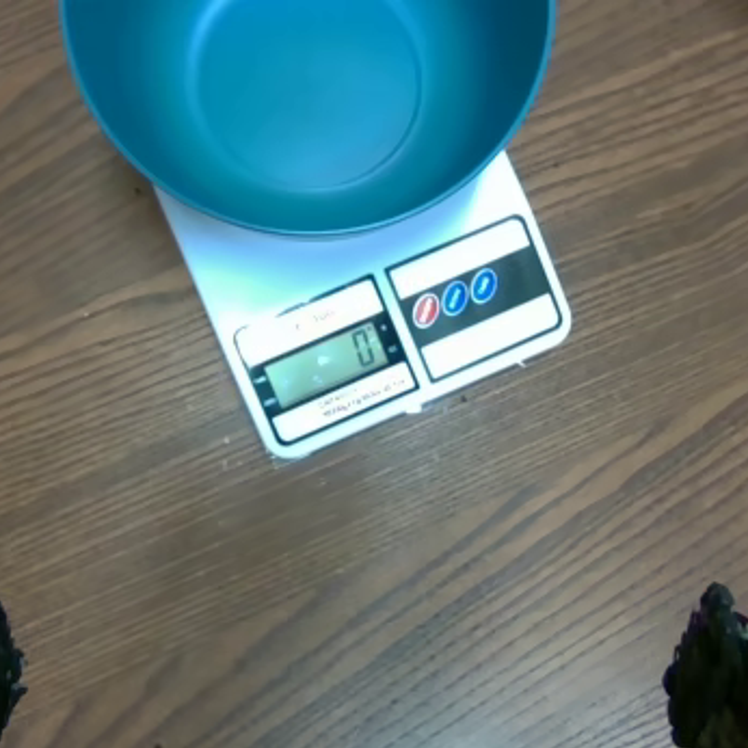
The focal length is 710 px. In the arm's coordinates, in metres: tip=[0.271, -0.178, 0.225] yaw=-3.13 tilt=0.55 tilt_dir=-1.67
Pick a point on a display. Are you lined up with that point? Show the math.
Display: pixel (305, 375)
Where the gripper would land: (323, 506)
Offset right in the image ≈ -0.009 m
Offset up in the image ≈ 0.059 m
Image right, in the arm's axes = (cos(yaw), sin(yaw)) = (cos(-3.13), sin(-3.13)) = (-1.000, -0.012)
Image up, in the arm's axes = (-sin(yaw), cos(yaw)) = (0.012, -1.000)
Move = offset right · image right + offset up · image up = -0.009 · (-1.000, -0.012) + 0.059 · (0.012, -1.000) = (0.010, -0.059) m
Target = tip + move = (0.271, -0.178) + (0.010, -0.059) = (0.281, -0.237) m
Length of the move = √(0.010² + (-0.059)²) = 0.060 m
Lined up (within 0.02 m)? 0.060 ≥ 0.02, so no
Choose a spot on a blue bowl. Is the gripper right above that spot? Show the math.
Blue bowl: pixel (310, 115)
Where the gripper would land: (323, 506)
Offset right in the image ≈ -0.009 m
Offset up in the image ≈ 0.174 m
Image right, in the arm's axes = (cos(yaw), sin(yaw)) = (cos(-3.13), sin(-3.13)) = (-1.000, -0.012)
Image up, in the arm's axes = (-sin(yaw), cos(yaw)) = (0.012, -1.000)
Move = offset right · image right + offset up · image up = -0.009 · (-1.000, -0.012) + 0.174 · (0.012, -1.000) = (0.011, -0.174) m
Target = tip + move = (0.271, -0.178) + (0.011, -0.174) = (0.282, -0.352) m
Length of the move = √(0.011² + (-0.174)²) = 0.174 m
Lined up (within 0.02 m)? 0.174 ≥ 0.02, so no
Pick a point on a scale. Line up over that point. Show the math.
Scale: pixel (379, 316)
Where the gripper would land: (323, 506)
Offset right in the image ≈ 0.023 m
Offset up in the image ≈ 0.086 m
Image right, in the arm's axes = (cos(yaw), sin(yaw)) = (cos(-3.13), sin(-3.13)) = (-1.000, -0.012)
Image up, in the arm's axes = (-sin(yaw), cos(yaw)) = (0.012, -1.000)
Move = offset right · image right + offset up · image up = 0.023 · (-1.000, -0.012) + 0.086 · (0.012, -1.000) = (-0.022, -0.086) m
Target = tip + move = (0.271, -0.178) + (-0.022, -0.086) = (0.249, -0.264) m
Length of the move = √((-0.022)² + (-0.086)²) = 0.089 m
Already lined up (within 0.02 m)? 0.089 ≥ 0.02, so no
